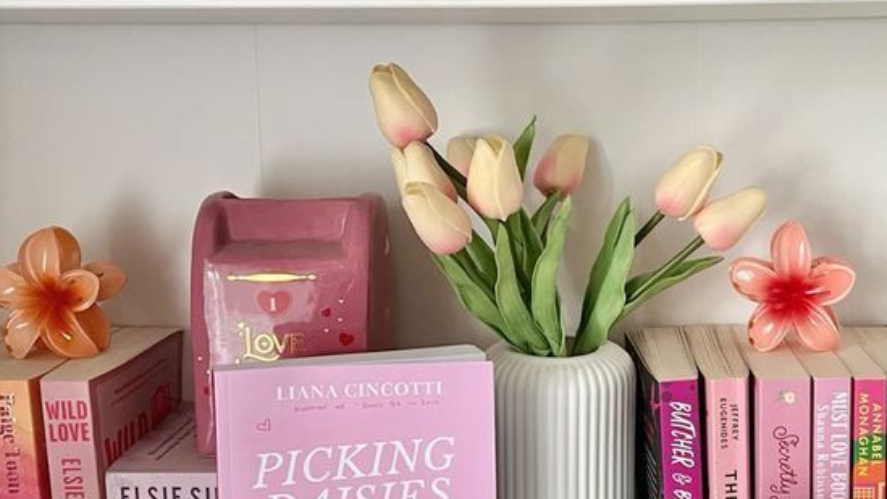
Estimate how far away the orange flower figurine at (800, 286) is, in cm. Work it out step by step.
Endpoints: (791, 221), (791, 347)
True size ≈ 8.4 cm
Apparent size = 347 - 221 = 126 px
Focal length ≈ 1240 px
Distance from the camera = focal length × true size / apparent size = 1240 × 8.4 / 126 = 82.7 cm
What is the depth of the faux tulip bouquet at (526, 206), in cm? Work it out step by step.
Endpoints: (372, 99), (765, 204)
True size ≈ 26.0 cm
Apparent size = √((765 - 372)² + (204 - 99)²) = 407 px
Distance from the camera = focal length × true size / apparent size = 1240 × 26.0 / 407 = 79.2 cm
